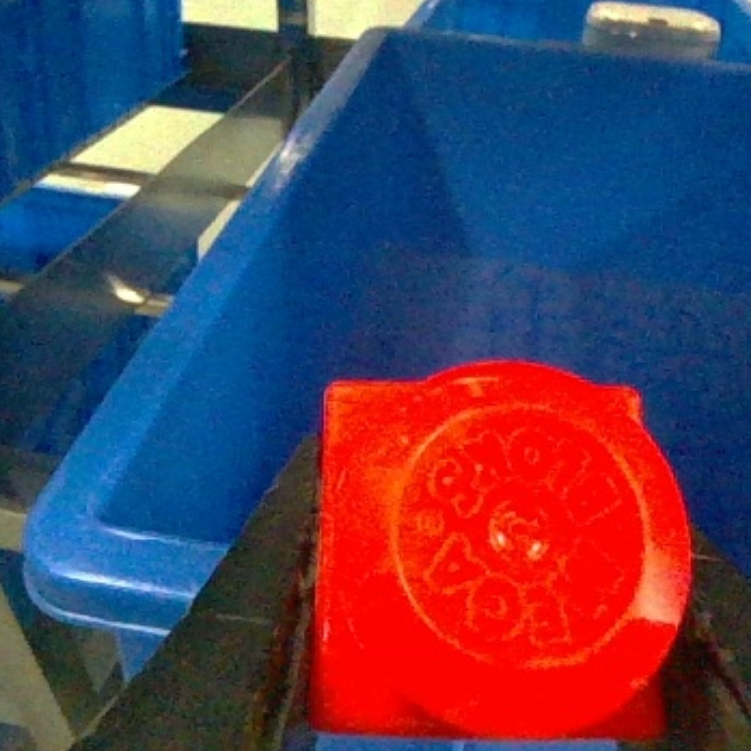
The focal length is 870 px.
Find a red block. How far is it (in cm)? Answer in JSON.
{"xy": [495, 547], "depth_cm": 7.1}
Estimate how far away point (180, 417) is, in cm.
25.7
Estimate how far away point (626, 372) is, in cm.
55.9
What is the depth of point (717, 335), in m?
0.600
